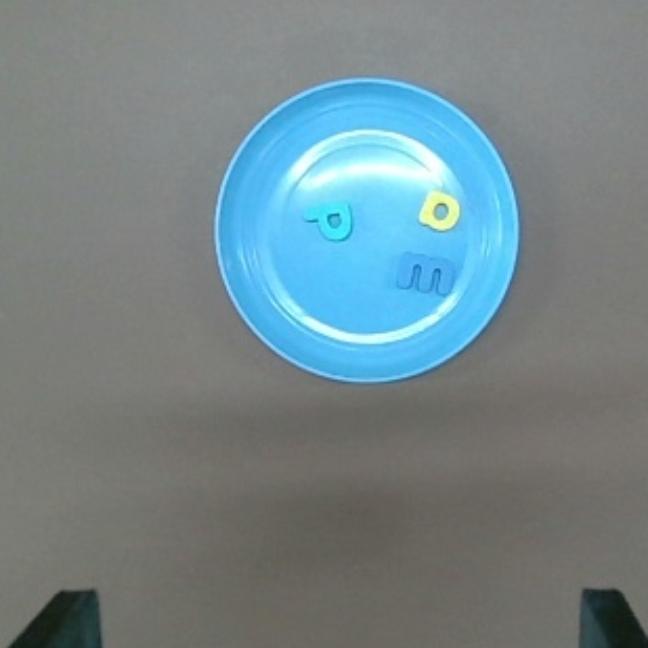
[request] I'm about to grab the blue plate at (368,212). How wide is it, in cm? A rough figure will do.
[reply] 20 cm
